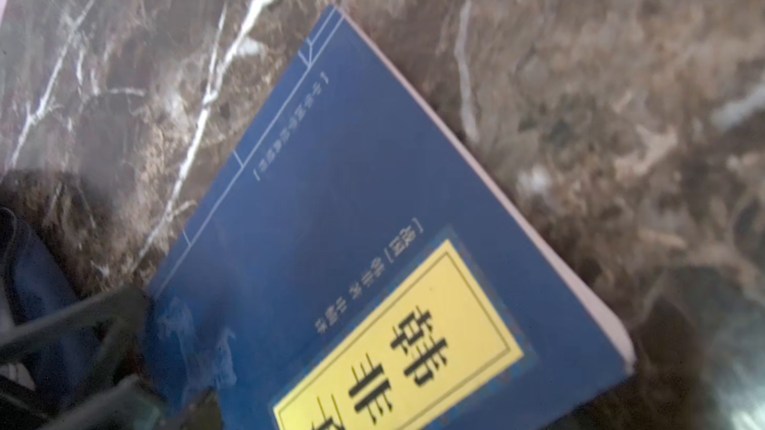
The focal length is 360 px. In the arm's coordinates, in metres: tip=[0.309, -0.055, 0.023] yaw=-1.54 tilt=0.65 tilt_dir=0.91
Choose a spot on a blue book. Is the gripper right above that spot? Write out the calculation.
Blue book: at (391, 332)
Where the gripper would land: (386, 365)
Offset right in the image ≈ 0.000 m
Offset up in the image ≈ 0.008 m
Image right, in the arm's axes = (cos(yaw), sin(yaw)) = (cos(-1.54), sin(-1.54)) = (0.031, -1.000)
Image up, in the arm's axes = (-sin(yaw), cos(yaw)) = (1.000, 0.031)
Move = offset right * image right + offset up * image up = 0.000 * (0.031, -1.000) + 0.008 * (1.000, 0.031) = (0.008, 0.000) m
Target = tip + move = (0.309, -0.055) + (0.008, 0.000) = (0.317, -0.055) m
Distance to move = sqrt(0.008^2 + 0.000^2) = 0.008 m
Lined up (within 0.02 m)? 0.008 < 0.02, so yes
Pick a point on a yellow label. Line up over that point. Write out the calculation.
Yellow label: at (433, 343)
Where the gripper would land: (386, 365)
Offset right in the image ≈ 0.013 m
Offset up in the image ≈ 0.010 m
Image right, in the arm's axes = (cos(yaw), sin(yaw)) = (cos(-1.54), sin(-1.54)) = (0.031, -1.000)
Image up, in the arm's axes = (-sin(yaw), cos(yaw)) = (1.000, 0.031)
Move = offset right * image right + offset up * image up = 0.013 * (0.031, -1.000) + 0.010 * (1.000, 0.031) = (0.010, -0.013) m
Target = tip + move = (0.309, -0.055) + (0.010, -0.013) = (0.319, -0.068) m
Distance to move = sqrt(0.010^2 + (-0.013)^2) = 0.016 m
Lined up already (within 0.02 m)? 0.016 < 0.02, so yes
